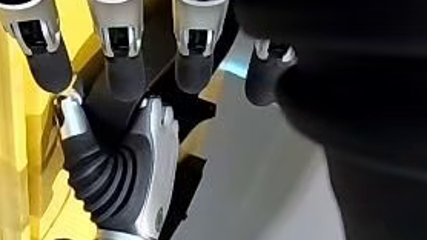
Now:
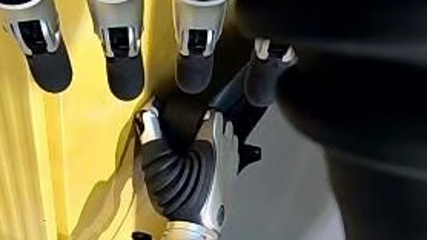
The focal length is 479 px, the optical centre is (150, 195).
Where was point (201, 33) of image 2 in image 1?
on the gripper
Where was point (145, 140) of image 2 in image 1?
moved
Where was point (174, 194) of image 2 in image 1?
moved
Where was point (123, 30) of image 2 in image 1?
on the gripper
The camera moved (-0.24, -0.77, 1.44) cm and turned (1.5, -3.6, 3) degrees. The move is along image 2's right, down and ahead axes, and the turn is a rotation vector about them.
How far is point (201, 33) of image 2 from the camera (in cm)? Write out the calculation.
Same point in image 1: it moves with the camera, so can't triangulate
Depth by eye ≈ 18.3 cm
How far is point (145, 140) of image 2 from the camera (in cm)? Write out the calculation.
Same point in image 1: it moved, so can't triangulate
Depth by eye ≈ 33.7 cm
